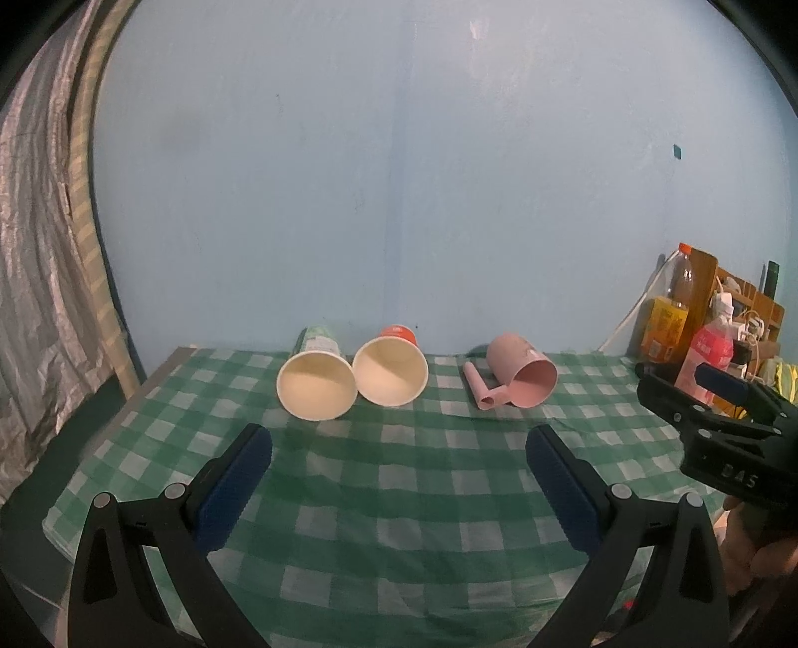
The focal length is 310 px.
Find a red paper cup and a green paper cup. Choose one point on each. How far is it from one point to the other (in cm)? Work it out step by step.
Red paper cup: at (392, 369), depth ≈ 39.8 cm
Green paper cup: at (317, 384), depth ≈ 35.4 cm
Gap in the image plane ≈ 9.0 cm
Depth gap = 39.8 - 35.4 = 4.4 cm
Distance = sqrt(gap in the image plane^2 + depth gap^2) = sqrt(9.0^2 + 4.4^2) = 10.0 cm
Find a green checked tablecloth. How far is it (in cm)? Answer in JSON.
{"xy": [409, 499], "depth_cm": 24.5}
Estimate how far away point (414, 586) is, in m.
0.17
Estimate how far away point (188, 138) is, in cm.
31.0
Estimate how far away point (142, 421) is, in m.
0.27
